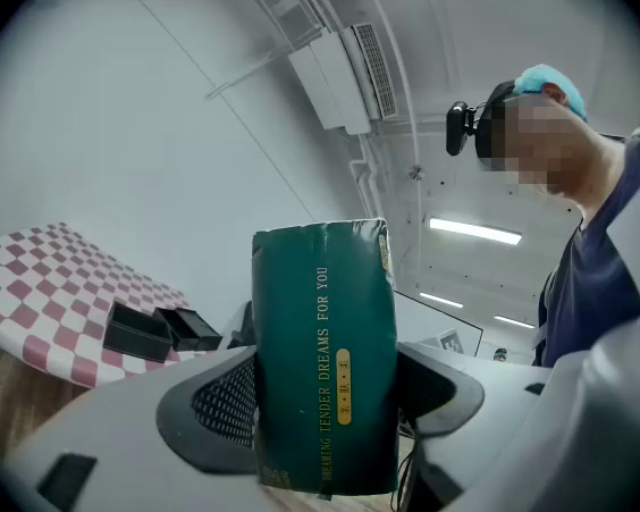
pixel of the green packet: (325, 354)
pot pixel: No pot in view.
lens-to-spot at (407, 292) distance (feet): 16
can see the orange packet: False.
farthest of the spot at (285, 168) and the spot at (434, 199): spot at (434, 199)
